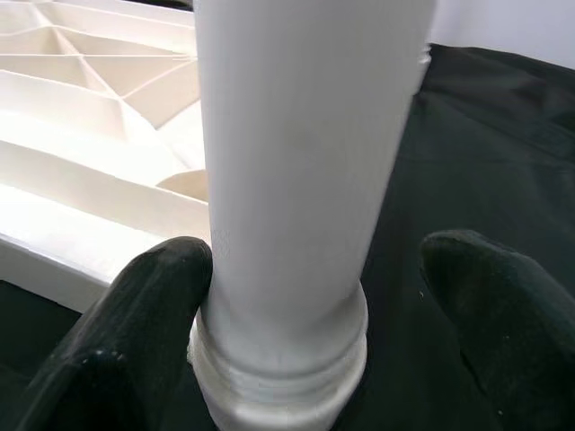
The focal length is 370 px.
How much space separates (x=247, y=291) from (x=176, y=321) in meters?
0.02

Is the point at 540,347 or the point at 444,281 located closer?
the point at 540,347

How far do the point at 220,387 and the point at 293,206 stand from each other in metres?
0.05

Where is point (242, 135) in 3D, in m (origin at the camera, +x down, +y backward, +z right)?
(-0.013, -0.059, -0.007)

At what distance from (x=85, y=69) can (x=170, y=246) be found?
0.753ft

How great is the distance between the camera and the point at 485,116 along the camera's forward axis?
0.28 meters

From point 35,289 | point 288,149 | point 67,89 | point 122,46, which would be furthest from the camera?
point 122,46

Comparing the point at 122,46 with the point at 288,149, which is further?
the point at 122,46

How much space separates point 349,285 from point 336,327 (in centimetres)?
1.2

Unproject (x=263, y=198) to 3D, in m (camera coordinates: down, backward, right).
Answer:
(-0.002, -0.063, -0.004)

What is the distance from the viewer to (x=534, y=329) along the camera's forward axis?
0.06m

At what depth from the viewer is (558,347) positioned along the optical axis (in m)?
0.06

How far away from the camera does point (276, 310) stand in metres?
0.08

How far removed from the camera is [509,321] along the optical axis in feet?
0.22

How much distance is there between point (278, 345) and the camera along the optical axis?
0.270ft

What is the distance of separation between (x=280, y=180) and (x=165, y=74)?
0.759 ft

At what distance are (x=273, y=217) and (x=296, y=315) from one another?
27mm

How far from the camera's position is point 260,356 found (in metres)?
0.08

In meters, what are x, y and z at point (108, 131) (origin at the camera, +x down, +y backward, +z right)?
(-0.047, -0.205, -0.103)

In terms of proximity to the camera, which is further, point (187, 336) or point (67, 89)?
point (67, 89)

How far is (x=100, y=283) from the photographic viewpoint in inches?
4.40

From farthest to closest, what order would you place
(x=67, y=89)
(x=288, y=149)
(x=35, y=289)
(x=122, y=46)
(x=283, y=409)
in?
1. (x=122, y=46)
2. (x=67, y=89)
3. (x=35, y=289)
4. (x=283, y=409)
5. (x=288, y=149)

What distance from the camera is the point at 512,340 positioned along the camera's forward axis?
68mm
